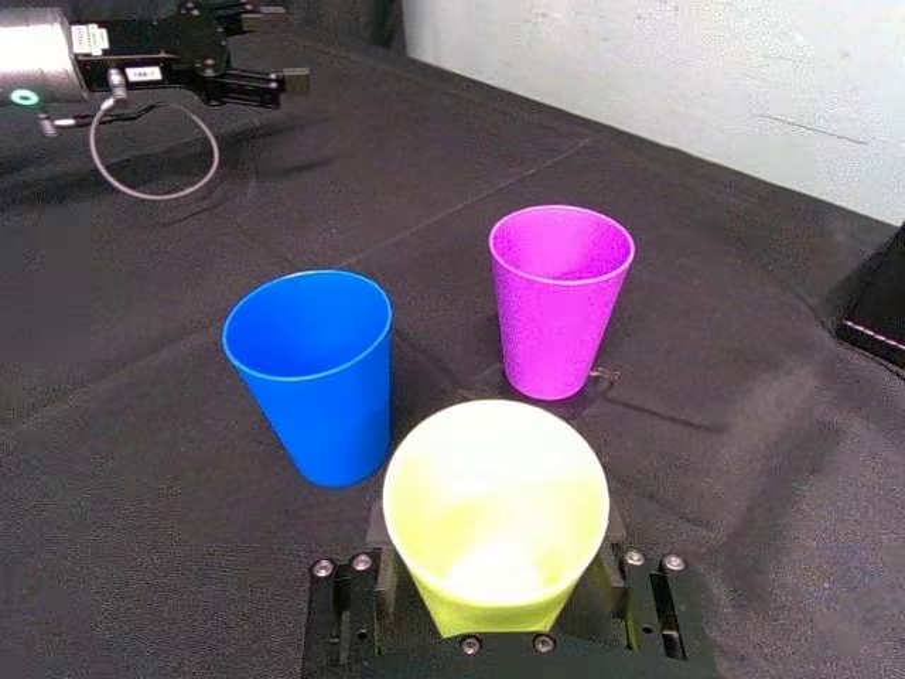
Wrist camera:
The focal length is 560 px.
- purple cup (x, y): 559,294
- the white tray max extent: Not in view.
